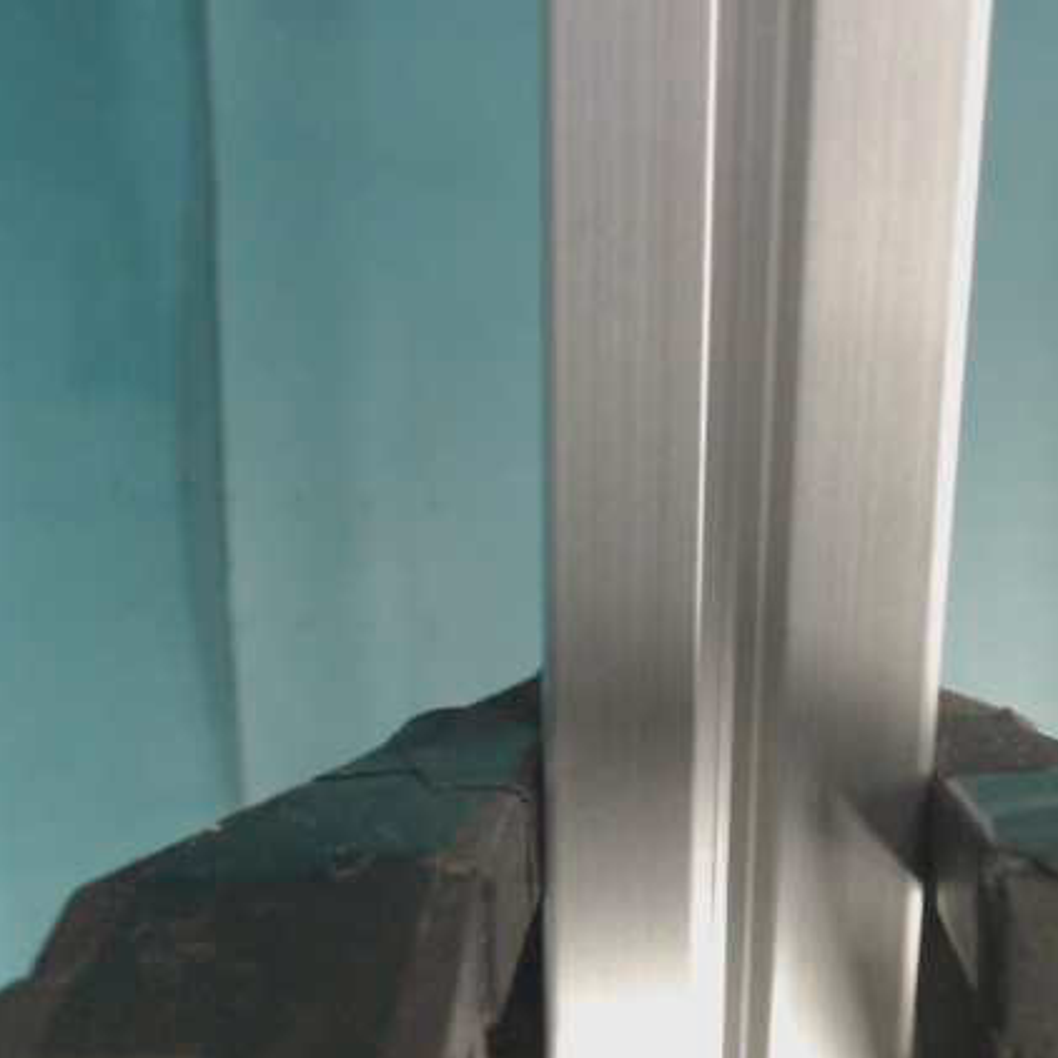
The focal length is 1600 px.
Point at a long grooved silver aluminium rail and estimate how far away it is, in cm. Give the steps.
Location: (823, 352)
Opposite edges: (550, 572), (943, 572)
Span in the image = 943 - 550 = 393 px
True span ~ 2.8 cm
Depth = focal length * true span / span in the image = 1600 * 2.8 / 393 = 11.4 cm
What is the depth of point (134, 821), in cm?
49.1
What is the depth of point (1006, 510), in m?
0.47
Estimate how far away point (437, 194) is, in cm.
44.7
